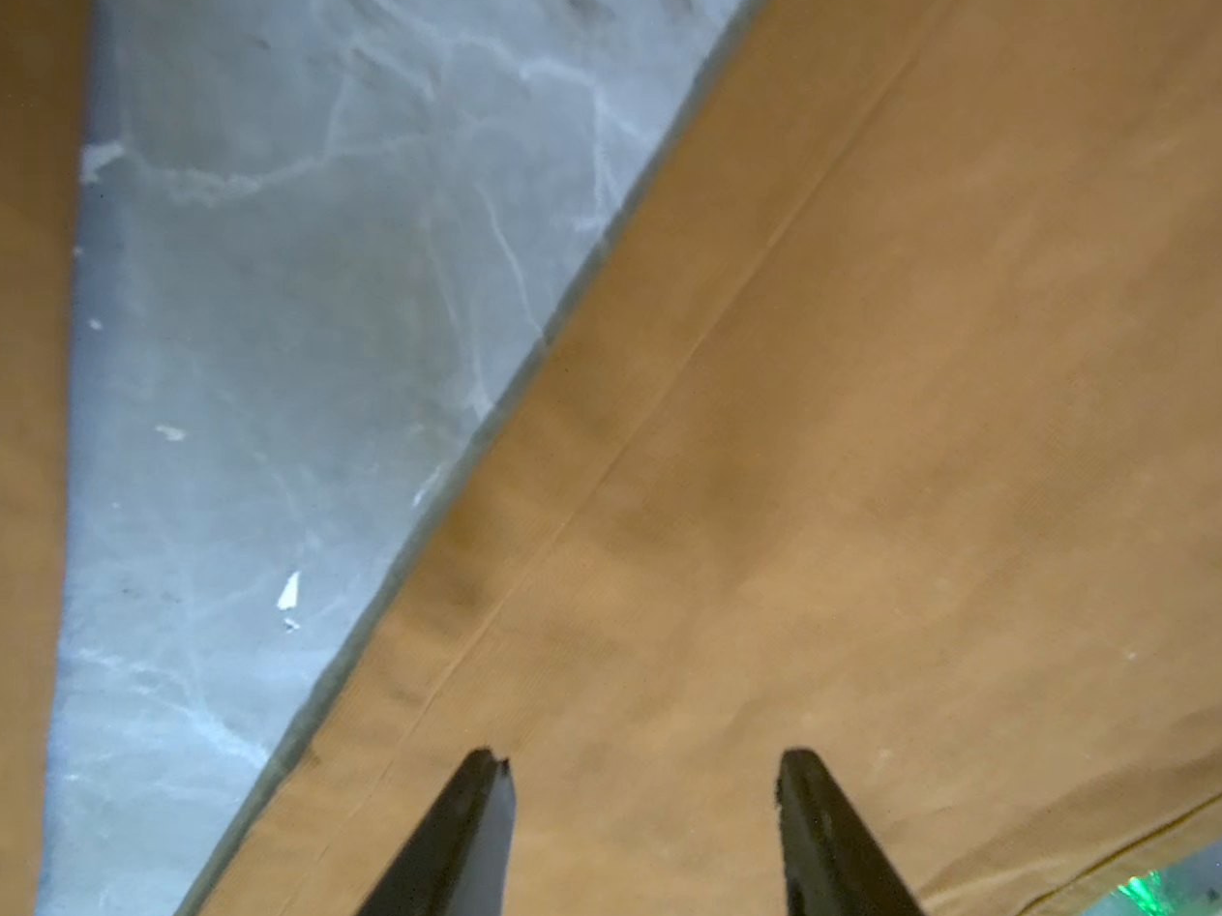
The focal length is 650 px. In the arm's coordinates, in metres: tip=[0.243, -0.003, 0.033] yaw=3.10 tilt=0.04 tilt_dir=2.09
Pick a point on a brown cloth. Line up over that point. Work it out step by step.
Brown cloth: pixel (1008, 469)
Spot straight below the gripper: (627, 626)
Error right in the picture ~ 0.063 m
Error up in the picture ~ 0.032 m
Picture right, in the arm's axes = (cos(yaw), sin(yaw)) = (cos(3.10), sin(3.10)) = (-0.999, 0.042)
Picture up, in the arm's axes = (-sin(yaw), cos(yaw)) = (-0.042, -0.999)
Move = error right * picture right + error up * picture up = 0.063 * (-0.999, 0.042) + 0.032 * (-0.042, -0.999) = (-0.064, -0.029) m
Target = tip + move = (0.243, -0.003) + (-0.064, -0.029) = (0.179, -0.032) m
Distance to move = sqrt((-0.064)**2 + (-0.029)**2) = 0.070 m
Already lined up (within 0.02 m)? 0.070 >= 0.02, so no
